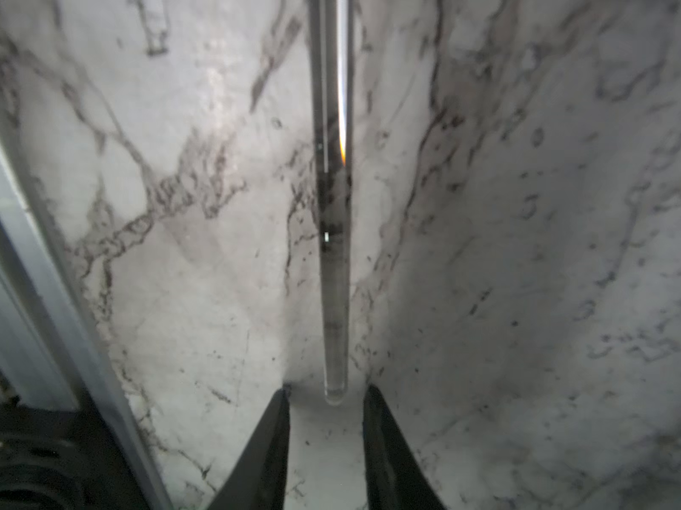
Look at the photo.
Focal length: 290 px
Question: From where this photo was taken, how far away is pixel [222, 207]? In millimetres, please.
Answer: around 64 mm

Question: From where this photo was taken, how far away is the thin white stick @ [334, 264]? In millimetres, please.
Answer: around 72 mm

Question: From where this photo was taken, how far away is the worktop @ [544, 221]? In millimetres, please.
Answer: around 67 mm

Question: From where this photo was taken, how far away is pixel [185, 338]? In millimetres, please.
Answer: around 86 mm

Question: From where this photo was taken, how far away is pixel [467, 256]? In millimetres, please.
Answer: around 71 mm

